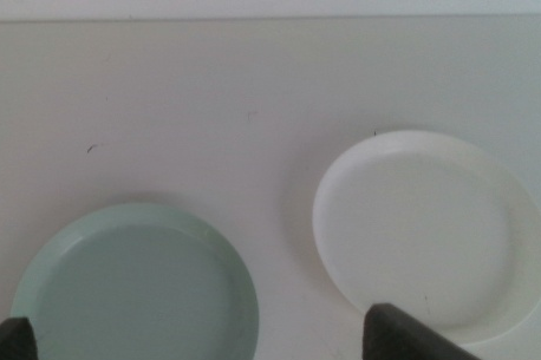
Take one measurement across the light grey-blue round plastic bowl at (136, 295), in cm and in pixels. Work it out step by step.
Physical size: about 18.9 cm
Opposite edges: (12, 313), (258, 313)
Size in pixels = 258 - 12 = 246 px
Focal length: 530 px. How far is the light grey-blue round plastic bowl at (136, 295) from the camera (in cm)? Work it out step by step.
Depth = focal length * physical size / size in pixels = 530 * 18.9 / 246 = 40.7 cm
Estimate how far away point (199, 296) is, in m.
0.422
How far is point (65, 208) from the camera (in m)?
0.459
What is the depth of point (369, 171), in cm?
47.2
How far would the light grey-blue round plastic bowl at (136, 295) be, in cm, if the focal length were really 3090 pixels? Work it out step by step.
Depth = focal length * physical size / size in pixels = 3090 * 18.9 / 246 = 237.4 cm
